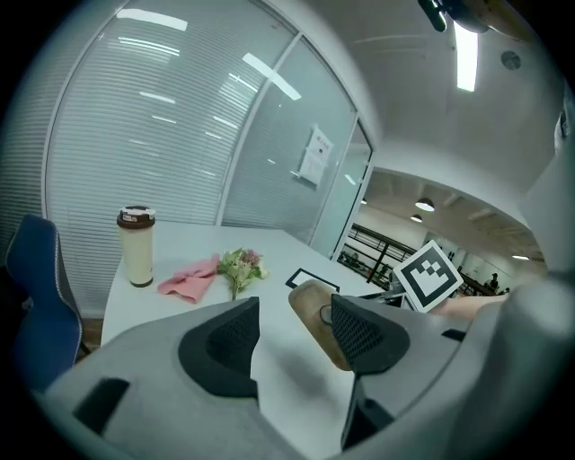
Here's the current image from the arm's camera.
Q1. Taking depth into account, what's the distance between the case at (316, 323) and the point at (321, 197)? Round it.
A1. Roughly 139 centimeters.

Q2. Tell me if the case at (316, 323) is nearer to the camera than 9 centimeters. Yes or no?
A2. No.

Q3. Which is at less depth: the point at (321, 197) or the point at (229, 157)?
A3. Looks like the point at (229, 157).

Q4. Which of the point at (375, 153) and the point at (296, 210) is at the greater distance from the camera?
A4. It's the point at (375, 153).

